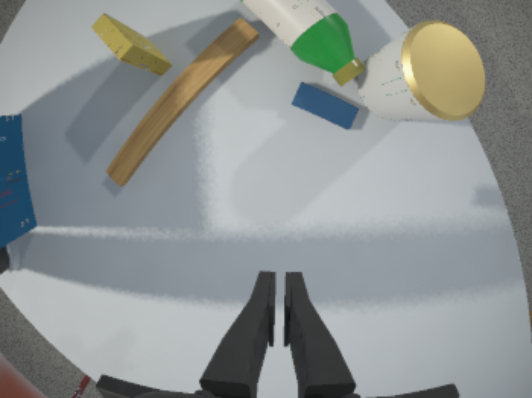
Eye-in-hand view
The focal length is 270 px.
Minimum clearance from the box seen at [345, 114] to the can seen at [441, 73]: 10 millimetres
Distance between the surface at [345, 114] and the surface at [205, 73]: 138 millimetres
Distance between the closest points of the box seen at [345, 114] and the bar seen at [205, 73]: 63 millimetres
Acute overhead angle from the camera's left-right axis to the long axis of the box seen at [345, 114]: 22 deg
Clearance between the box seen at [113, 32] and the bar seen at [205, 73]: 20 millimetres
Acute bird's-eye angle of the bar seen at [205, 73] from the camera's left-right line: 44 deg
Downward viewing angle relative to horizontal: 75 deg
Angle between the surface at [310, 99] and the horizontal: 1 deg
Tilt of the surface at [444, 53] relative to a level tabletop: 0 deg
